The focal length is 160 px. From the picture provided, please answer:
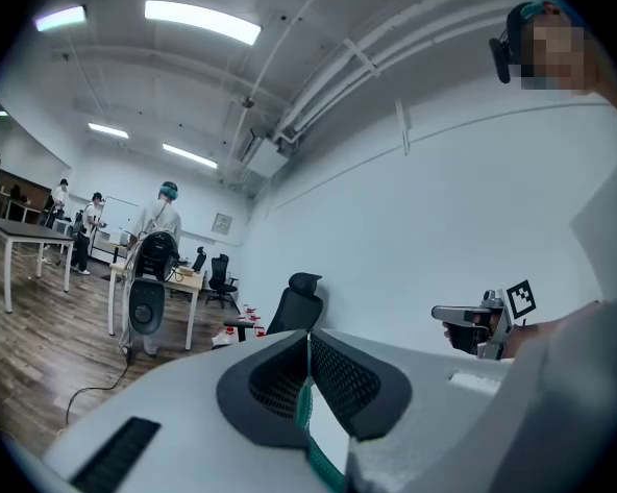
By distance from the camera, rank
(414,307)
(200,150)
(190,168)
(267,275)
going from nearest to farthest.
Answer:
(414,307) → (267,275) → (200,150) → (190,168)

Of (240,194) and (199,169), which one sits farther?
(240,194)

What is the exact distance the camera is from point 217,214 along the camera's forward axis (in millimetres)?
4360

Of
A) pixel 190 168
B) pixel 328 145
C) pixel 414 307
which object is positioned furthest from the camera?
pixel 190 168

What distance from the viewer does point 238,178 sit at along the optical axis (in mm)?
4130

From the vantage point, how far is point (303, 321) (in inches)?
40.19

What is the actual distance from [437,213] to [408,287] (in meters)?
0.431

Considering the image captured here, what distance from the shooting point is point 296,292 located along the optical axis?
1.270 meters

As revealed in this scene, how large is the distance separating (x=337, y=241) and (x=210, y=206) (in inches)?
174.93

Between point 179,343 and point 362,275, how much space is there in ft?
7.359

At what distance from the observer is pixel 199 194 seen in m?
4.005

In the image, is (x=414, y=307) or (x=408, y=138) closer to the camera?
(x=414, y=307)

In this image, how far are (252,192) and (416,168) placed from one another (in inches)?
185.55

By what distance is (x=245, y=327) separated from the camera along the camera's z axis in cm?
121.5

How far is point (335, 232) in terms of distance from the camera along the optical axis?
1362 millimetres

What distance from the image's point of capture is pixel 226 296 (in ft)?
13.674

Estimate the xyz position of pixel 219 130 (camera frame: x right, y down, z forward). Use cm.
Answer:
(-188.3, -246.9, 268.9)

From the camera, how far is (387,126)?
1165 mm

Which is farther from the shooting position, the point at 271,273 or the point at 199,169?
the point at 199,169

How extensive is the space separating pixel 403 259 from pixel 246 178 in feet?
13.792

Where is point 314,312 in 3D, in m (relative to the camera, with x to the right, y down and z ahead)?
(0.038, 0.435, 1.001)

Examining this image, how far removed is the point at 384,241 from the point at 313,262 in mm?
727

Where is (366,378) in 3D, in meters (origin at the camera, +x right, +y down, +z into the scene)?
(0.028, 0.064, 0.060)
